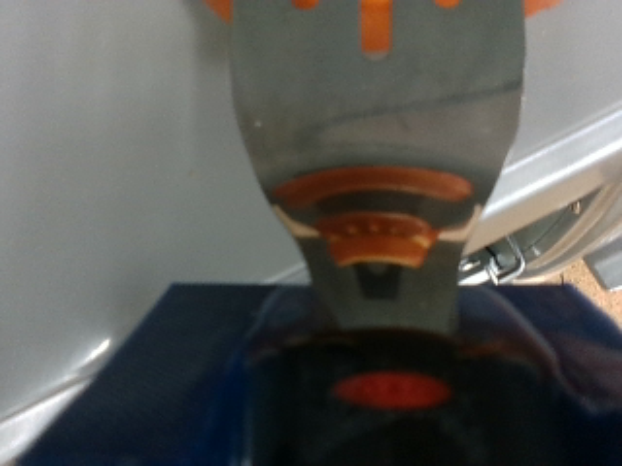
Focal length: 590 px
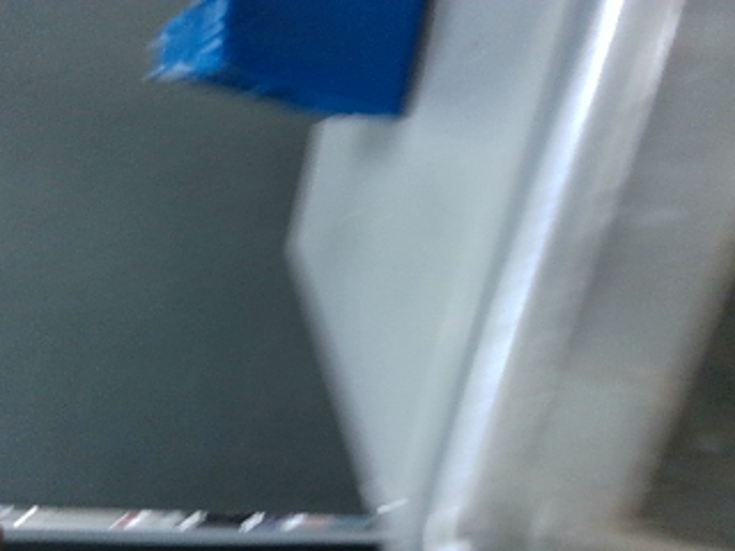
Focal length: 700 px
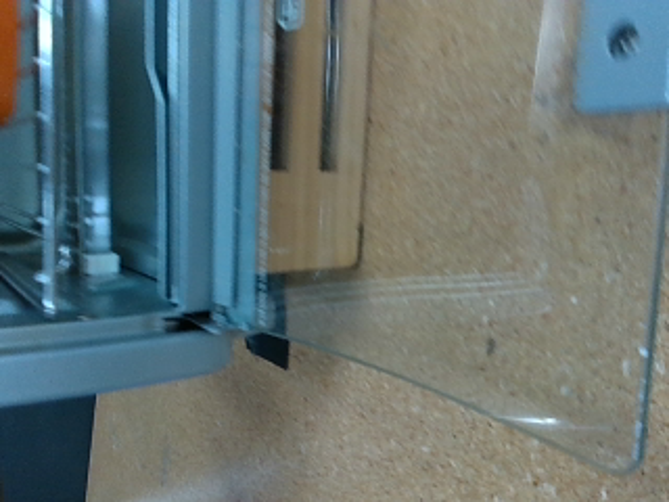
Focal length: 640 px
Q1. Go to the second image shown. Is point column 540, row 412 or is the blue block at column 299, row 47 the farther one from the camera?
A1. the blue block at column 299, row 47

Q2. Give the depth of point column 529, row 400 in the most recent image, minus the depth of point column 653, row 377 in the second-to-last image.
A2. 13 centimeters

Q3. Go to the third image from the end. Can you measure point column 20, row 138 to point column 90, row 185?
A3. 2 centimeters

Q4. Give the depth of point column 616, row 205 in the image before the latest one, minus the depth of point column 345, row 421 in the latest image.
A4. -23 centimeters

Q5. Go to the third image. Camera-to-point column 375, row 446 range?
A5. 29 centimeters

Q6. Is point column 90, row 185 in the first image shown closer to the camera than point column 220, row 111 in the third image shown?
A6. yes

